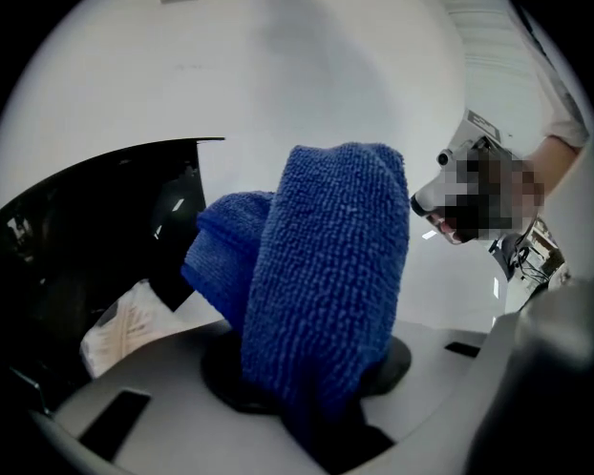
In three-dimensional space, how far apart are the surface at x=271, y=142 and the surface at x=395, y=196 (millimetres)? 329 millimetres
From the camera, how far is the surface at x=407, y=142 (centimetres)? 35.5 centimetres
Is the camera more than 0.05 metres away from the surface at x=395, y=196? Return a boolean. True
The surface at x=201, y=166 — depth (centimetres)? 26.5 centimetres
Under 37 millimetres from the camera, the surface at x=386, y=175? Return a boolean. False
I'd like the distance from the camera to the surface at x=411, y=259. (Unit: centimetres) 36.7 centimetres
